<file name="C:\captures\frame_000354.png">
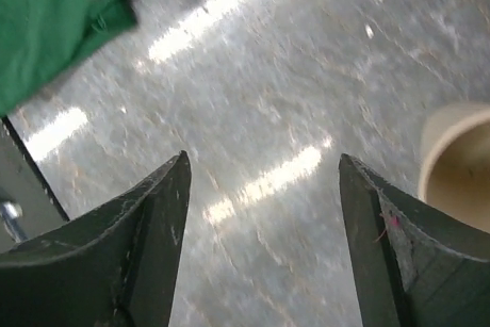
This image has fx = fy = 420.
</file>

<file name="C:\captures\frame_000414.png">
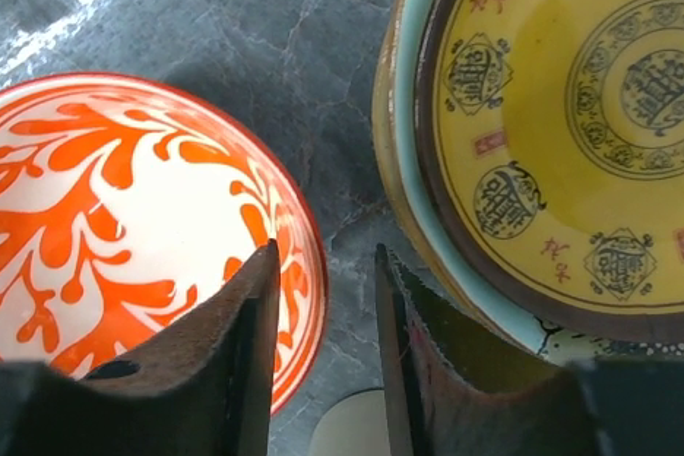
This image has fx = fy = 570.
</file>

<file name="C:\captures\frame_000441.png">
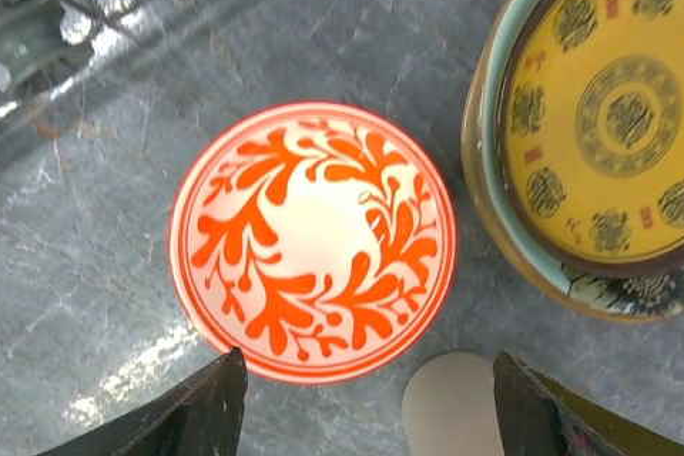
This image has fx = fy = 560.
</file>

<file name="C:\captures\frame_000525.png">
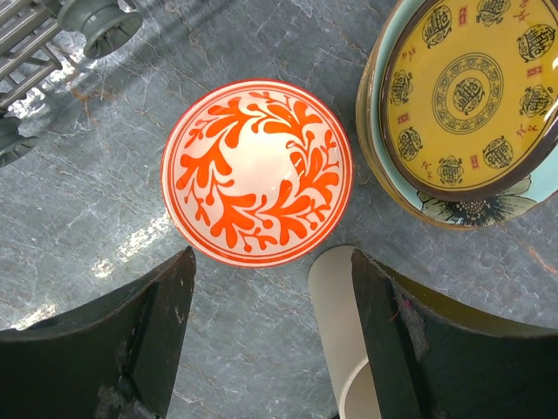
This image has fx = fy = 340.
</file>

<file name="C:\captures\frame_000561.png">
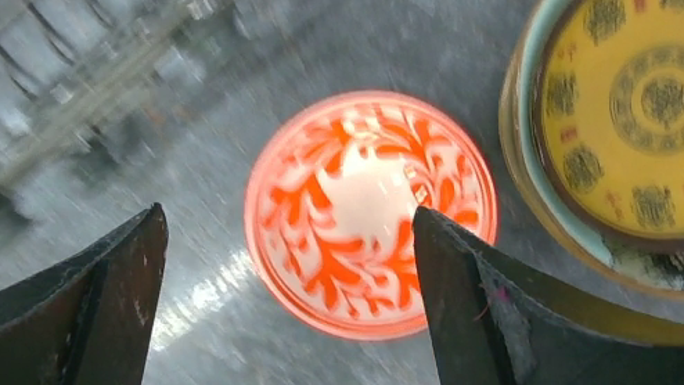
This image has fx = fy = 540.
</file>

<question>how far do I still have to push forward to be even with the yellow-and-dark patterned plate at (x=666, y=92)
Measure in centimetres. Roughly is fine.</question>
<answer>About 11 cm, forward only.</answer>
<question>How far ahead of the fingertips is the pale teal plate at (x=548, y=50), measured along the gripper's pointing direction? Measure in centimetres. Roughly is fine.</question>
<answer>Close to 12 cm.</answer>
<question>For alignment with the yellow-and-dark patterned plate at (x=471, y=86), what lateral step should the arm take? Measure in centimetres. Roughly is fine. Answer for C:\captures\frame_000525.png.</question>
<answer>14 cm to the right or so.</answer>
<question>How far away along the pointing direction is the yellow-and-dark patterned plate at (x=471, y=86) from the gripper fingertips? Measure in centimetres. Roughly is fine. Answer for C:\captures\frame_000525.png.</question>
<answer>14 cm more.</answer>
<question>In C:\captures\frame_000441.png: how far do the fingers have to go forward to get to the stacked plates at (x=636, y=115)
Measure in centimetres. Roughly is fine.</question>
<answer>15 cm along the approach axis.</answer>
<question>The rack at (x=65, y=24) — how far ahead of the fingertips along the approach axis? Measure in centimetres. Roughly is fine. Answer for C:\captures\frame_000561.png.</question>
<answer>Roughly 17 cm.</answer>
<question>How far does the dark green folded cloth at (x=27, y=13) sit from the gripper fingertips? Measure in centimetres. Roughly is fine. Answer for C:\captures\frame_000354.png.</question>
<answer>roughly 34 cm</answer>
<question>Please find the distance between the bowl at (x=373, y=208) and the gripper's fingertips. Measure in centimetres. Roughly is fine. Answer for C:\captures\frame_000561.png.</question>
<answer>Around 15 cm to the bowl at (x=373, y=208).</answer>
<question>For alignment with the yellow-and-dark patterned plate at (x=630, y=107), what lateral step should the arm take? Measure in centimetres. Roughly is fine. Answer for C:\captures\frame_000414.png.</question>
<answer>9 cm to the right, roughly.</answer>
